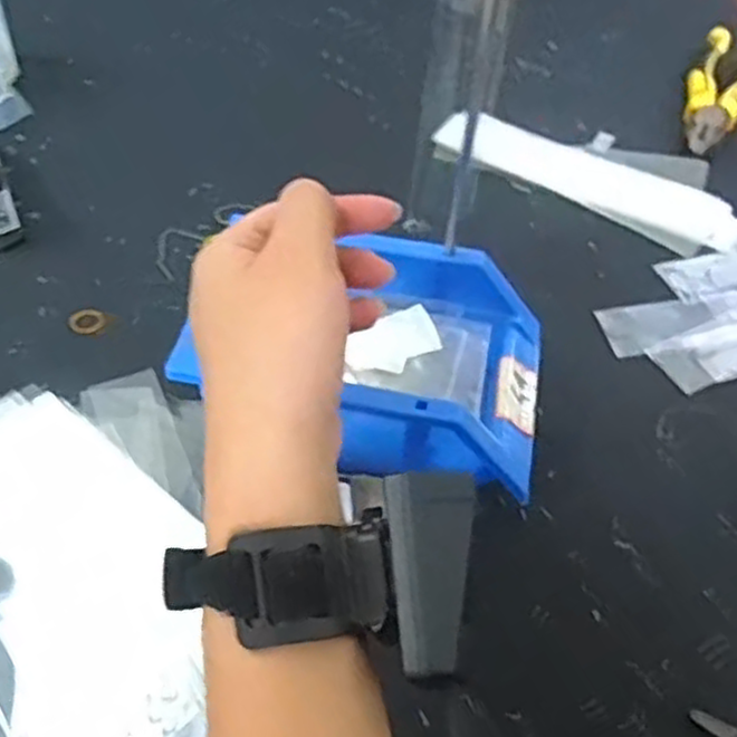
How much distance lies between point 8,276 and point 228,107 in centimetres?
25.3

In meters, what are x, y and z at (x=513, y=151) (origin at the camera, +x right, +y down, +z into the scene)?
(0.107, -0.161, 0.661)

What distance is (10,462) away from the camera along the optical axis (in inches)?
16.93

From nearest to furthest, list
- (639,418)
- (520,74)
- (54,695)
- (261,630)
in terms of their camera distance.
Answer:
(261,630) → (54,695) → (639,418) → (520,74)

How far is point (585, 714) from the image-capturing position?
37.0 centimetres

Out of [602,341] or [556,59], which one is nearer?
[602,341]

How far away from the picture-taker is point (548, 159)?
0.655 m

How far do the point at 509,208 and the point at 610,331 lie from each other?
13.0 cm

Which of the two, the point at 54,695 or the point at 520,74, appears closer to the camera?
the point at 54,695

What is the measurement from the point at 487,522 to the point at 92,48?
1.863 feet

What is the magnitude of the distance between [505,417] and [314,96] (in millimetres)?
390

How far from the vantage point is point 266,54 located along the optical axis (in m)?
0.753

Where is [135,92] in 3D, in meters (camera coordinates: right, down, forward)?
(-0.196, -0.228, 0.703)

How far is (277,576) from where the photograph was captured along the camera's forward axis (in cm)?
24.0

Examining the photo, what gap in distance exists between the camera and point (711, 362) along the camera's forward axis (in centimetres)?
52.7

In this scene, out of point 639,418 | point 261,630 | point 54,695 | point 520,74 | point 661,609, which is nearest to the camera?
point 261,630

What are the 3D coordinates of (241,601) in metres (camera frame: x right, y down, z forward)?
(-0.038, 0.070, 0.239)

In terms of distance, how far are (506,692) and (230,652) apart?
7.11 inches

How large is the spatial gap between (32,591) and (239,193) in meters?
0.336

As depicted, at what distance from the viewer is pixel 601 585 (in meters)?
0.417

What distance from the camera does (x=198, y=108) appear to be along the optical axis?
69.4 centimetres

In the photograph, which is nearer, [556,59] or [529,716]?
[529,716]

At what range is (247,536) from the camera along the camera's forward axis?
9.68 inches
